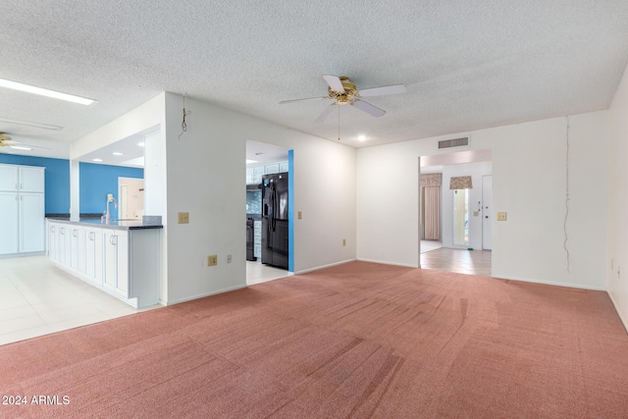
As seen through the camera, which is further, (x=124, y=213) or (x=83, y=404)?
(x=124, y=213)

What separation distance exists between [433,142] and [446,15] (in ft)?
12.2

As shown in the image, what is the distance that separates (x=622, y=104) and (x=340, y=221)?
168 inches

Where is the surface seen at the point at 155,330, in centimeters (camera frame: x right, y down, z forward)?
(-150, 114, 273)

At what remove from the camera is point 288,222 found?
520 centimetres

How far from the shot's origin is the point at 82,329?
2.76 metres

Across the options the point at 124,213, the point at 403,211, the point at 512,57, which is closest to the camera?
the point at 512,57

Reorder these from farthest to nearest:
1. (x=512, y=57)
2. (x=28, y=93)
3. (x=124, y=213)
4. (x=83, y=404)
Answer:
(x=124, y=213)
(x=28, y=93)
(x=512, y=57)
(x=83, y=404)

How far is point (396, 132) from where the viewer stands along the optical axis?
204 inches

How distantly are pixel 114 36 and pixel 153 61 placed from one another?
1.35 ft

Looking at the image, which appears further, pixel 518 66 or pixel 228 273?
pixel 228 273

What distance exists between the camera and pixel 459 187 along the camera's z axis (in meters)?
8.57

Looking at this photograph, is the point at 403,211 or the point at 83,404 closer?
the point at 83,404

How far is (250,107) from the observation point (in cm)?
397

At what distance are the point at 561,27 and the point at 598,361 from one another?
8.28ft

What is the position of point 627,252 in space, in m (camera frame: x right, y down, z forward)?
(3.03, 0.42, 2.79)

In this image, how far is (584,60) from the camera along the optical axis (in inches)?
105

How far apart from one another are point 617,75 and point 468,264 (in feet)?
13.3

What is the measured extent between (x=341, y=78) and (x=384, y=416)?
2700 millimetres

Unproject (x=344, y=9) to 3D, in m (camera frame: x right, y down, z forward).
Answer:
(0.21, -1.36, 1.97)

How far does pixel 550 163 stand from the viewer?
4.42 meters

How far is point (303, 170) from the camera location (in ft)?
17.3

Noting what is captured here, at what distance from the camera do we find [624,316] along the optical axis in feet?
9.32
